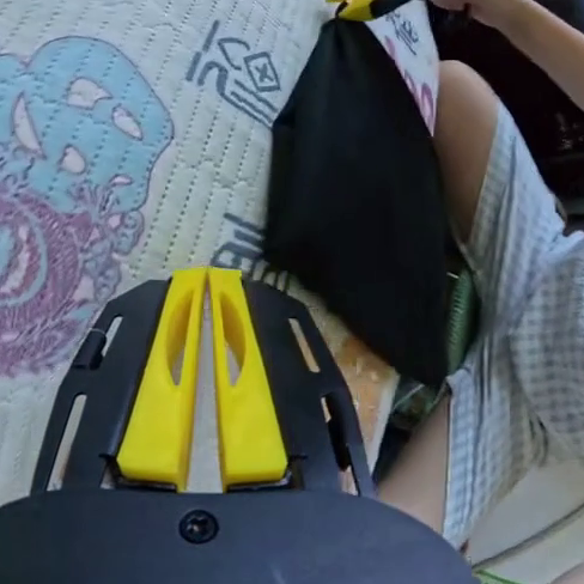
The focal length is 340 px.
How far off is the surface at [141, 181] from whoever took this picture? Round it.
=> Somewhere near 6 in.
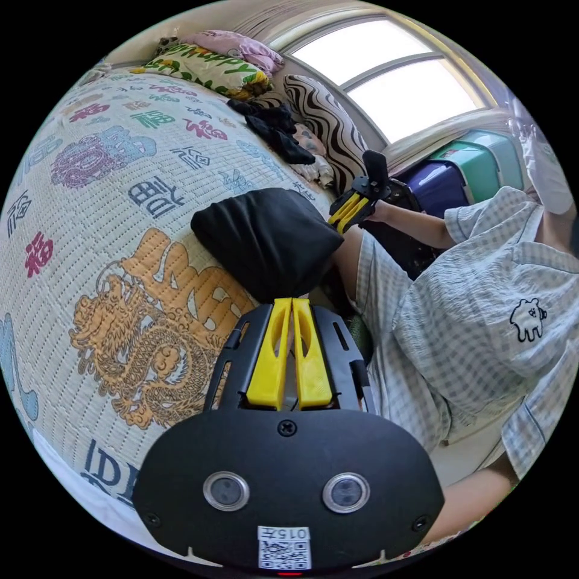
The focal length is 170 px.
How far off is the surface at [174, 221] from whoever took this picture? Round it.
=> Somewhere near 7 in.
